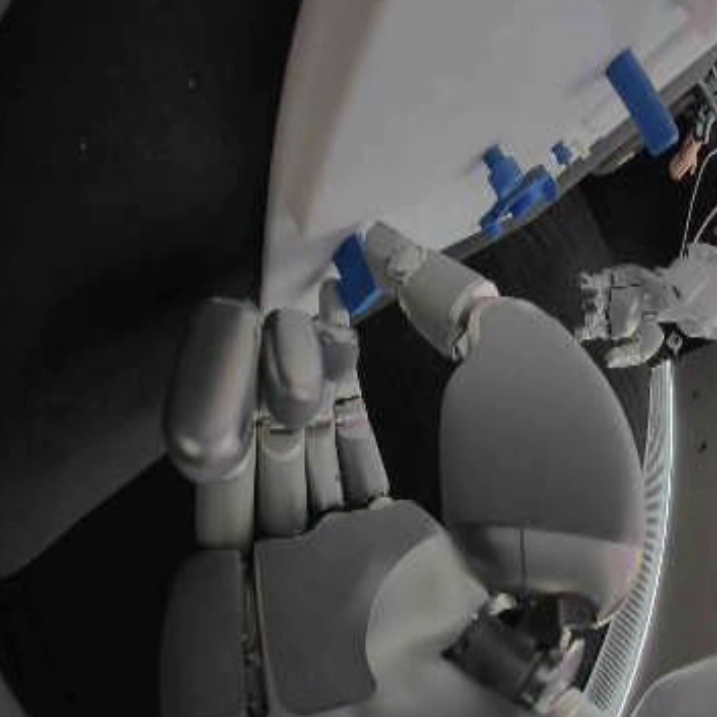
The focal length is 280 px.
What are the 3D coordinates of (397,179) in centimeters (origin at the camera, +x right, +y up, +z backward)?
(1.1, 4.3, -7.5)

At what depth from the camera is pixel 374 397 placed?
2.193ft

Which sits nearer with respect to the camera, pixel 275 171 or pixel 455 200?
pixel 275 171

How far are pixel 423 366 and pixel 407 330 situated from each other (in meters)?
0.09

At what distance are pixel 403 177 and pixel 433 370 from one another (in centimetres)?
70.5

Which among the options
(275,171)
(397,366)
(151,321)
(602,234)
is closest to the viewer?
(275,171)

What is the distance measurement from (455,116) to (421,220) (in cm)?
9.2

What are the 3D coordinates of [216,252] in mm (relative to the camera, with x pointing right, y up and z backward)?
(-50, 29, -86)

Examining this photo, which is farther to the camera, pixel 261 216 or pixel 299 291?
pixel 299 291

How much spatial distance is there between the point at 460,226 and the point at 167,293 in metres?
0.22

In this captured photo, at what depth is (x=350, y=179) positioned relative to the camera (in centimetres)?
6.2

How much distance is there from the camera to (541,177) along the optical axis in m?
0.18

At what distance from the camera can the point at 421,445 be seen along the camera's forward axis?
0.68 metres

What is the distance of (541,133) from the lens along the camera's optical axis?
0.10m

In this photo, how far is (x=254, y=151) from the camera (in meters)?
0.06

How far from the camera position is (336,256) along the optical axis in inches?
4.99

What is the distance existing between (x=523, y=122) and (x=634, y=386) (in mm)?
2428

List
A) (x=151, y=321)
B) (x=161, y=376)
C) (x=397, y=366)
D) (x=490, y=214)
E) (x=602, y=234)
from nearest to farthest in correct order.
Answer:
(x=151, y=321) → (x=161, y=376) → (x=490, y=214) → (x=397, y=366) → (x=602, y=234)

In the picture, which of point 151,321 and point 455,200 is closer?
point 151,321

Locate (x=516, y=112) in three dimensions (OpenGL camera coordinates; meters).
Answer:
(0.054, 0.070, -0.070)

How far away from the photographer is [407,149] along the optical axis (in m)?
0.06

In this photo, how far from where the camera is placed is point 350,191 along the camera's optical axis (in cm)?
6.7

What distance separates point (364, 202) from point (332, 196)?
0.01 m
